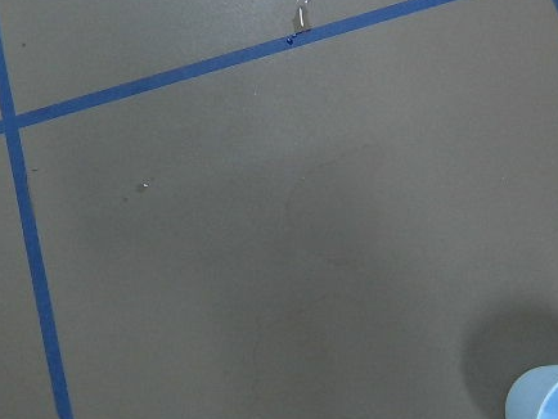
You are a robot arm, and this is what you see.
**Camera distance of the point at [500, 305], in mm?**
About 392 mm from the camera.

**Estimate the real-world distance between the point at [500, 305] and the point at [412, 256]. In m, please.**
Roughly 0.065 m in a straight line.

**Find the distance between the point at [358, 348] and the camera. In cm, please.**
39.3 cm from the camera.

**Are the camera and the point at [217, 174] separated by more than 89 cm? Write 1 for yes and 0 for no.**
0

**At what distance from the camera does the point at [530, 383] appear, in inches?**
Somewhere near 14.1 in.

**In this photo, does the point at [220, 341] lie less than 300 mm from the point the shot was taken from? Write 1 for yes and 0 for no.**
0

